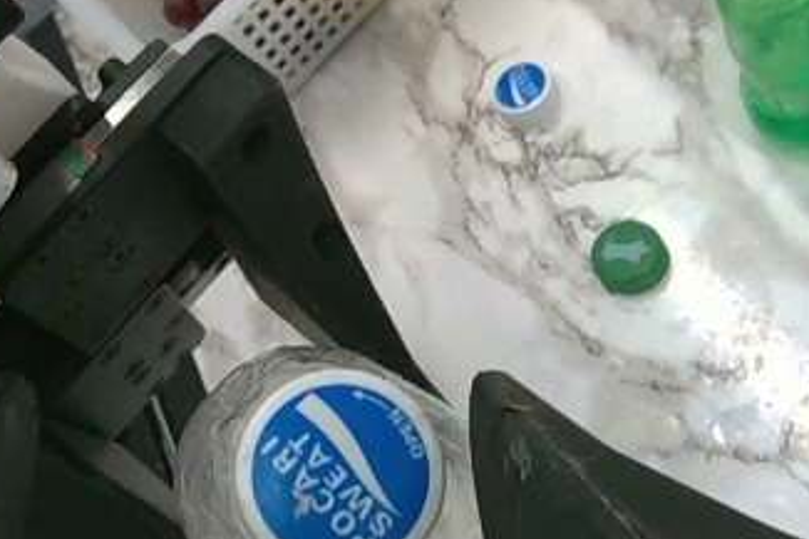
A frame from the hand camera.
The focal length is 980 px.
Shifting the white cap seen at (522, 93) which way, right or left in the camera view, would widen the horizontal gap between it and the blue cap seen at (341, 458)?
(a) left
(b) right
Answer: b
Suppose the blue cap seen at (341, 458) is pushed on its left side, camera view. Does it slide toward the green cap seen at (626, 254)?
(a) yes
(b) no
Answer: a
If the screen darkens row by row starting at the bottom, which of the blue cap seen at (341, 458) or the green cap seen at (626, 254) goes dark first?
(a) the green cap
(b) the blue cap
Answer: b
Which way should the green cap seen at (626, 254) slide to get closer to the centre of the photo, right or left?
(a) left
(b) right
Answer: a
